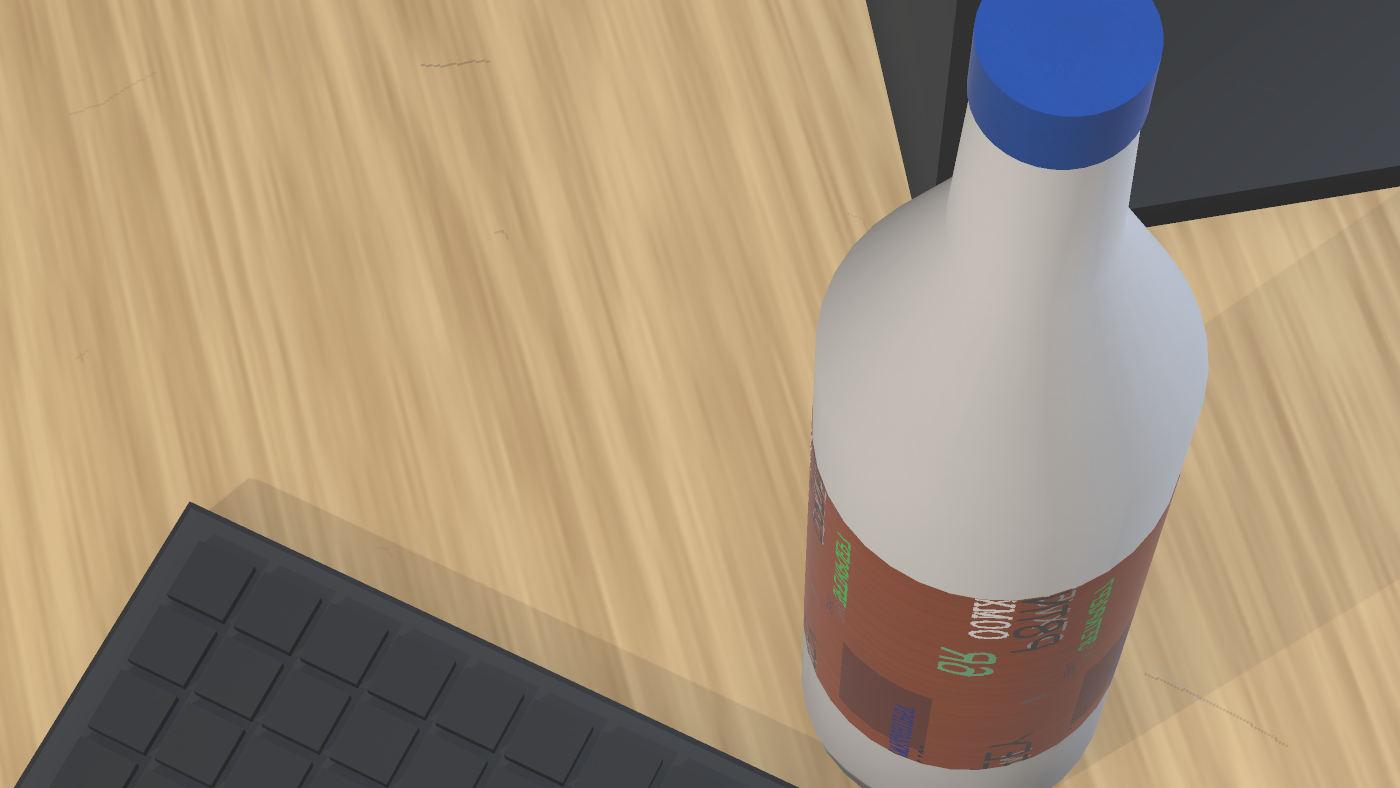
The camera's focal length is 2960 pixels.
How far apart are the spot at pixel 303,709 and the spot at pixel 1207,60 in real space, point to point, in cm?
29.8

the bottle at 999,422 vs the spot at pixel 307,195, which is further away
spot at pixel 307,195

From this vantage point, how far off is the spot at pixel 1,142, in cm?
81.1

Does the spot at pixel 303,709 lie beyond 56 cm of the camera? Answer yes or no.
yes

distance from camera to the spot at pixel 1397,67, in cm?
79.9

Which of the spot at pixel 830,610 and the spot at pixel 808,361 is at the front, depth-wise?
spot at pixel 830,610

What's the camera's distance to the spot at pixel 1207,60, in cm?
80.1

